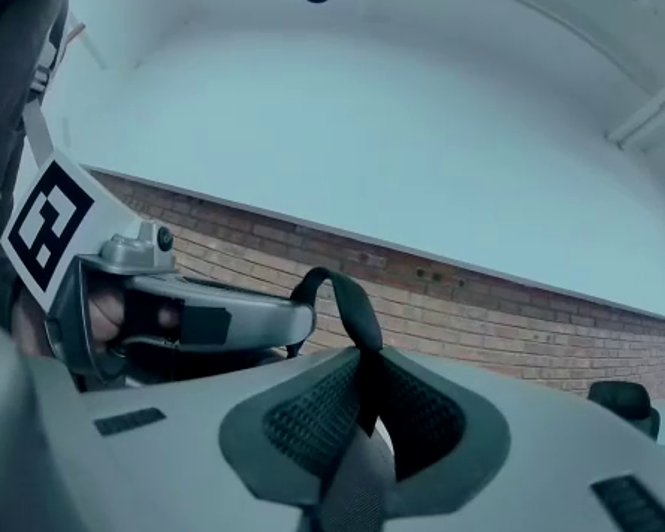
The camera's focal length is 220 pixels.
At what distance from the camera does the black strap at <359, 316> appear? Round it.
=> 11 cm
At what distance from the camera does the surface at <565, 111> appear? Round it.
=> 82 cm
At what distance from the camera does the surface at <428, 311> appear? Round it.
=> 86 cm
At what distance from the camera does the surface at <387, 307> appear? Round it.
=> 88 cm
